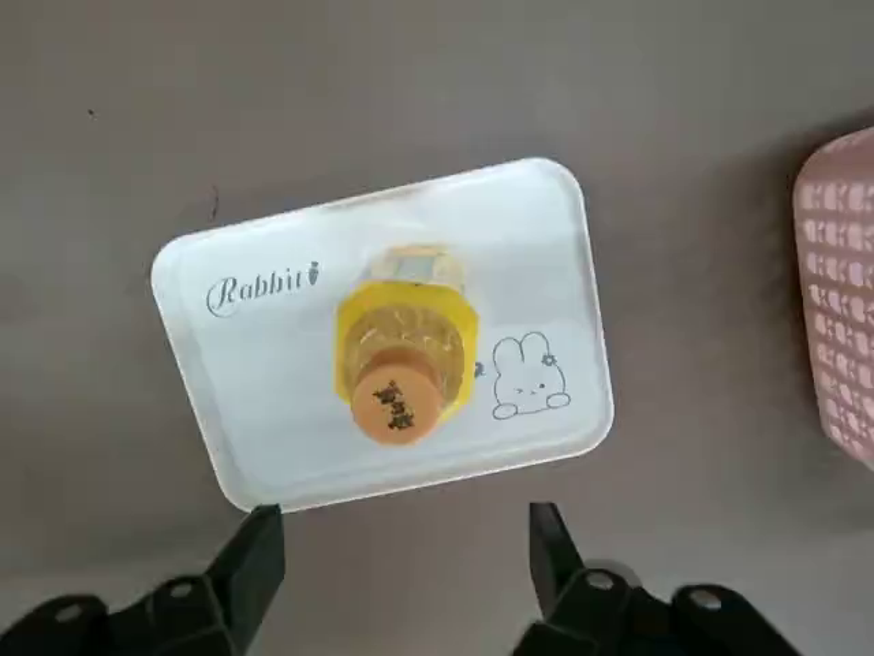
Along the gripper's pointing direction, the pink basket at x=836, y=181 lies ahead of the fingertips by 172 millimeters.
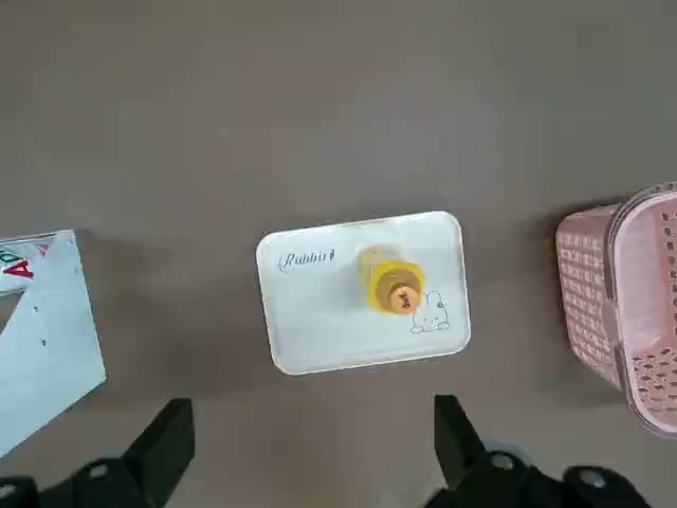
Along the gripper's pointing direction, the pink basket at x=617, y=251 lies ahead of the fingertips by 298 millimeters.
